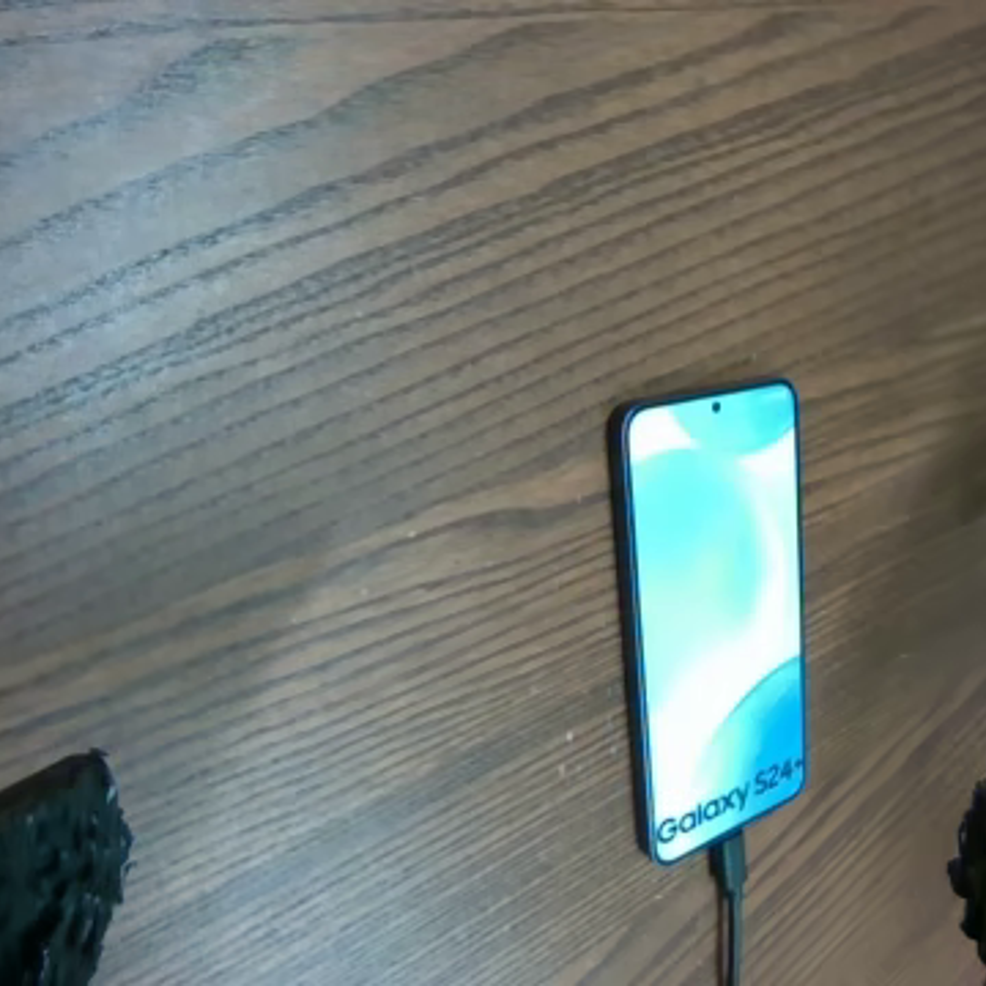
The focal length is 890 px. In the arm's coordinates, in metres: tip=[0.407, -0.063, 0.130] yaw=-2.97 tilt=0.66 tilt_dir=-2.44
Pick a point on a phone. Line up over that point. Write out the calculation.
Phone: at (702, 447)
Going straight down, the gripper lands at: (223, 564)
Error right in the image ≈ 0.145 m
Error up in the image ≈ 0.023 m
Image right, in the arm's axes = (cos(yaw), sin(yaw)) = (cos(-2.97), sin(-2.97)) = (-0.985, -0.171)
Image up, in the arm's axes = (-sin(yaw), cos(yaw)) = (0.171, -0.985)
Move = error right × image right + error up × image up = 0.145 × (-0.985, -0.171) + 0.023 × (0.171, -0.985) = (-0.139, -0.047) m
Goal = tip + move = (0.407, -0.063) + (-0.139, -0.047) = (0.268, -0.110) m
Length of the move = √((-0.139)² + (-0.047)²) = 0.147 m
Lined up already (within 0.02 m)? 0.147 ≥ 0.02, so no
